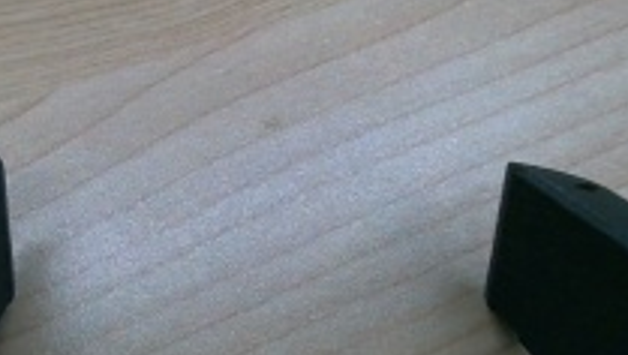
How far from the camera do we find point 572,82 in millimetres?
142

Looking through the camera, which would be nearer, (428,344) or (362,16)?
(428,344)

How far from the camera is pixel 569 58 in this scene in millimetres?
144

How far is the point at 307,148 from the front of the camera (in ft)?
0.411

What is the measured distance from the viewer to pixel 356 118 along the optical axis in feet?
0.426

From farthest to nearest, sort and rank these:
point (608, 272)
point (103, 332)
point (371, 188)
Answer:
point (371, 188) > point (103, 332) > point (608, 272)

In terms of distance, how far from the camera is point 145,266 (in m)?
0.110

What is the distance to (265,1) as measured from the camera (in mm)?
138

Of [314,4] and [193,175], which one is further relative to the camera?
[314,4]

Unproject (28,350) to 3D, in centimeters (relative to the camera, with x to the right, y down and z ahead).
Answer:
(-4.6, 2.8, 10.0)

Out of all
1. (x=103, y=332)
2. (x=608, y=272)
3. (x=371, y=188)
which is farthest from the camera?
(x=371, y=188)

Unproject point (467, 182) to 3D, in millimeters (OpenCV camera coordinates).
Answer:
(27, 1, 128)

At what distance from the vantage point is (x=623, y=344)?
79mm

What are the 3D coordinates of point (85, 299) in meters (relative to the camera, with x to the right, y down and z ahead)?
(-0.038, 0.021, 0.106)

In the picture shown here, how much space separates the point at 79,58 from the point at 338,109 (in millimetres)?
52

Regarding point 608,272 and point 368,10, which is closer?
point 608,272

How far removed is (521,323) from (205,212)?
53 mm

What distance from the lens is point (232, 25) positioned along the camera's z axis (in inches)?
5.27

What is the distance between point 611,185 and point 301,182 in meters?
0.058

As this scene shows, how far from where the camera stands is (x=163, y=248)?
0.367ft

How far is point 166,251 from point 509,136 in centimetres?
6.9

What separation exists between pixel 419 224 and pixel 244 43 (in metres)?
0.049
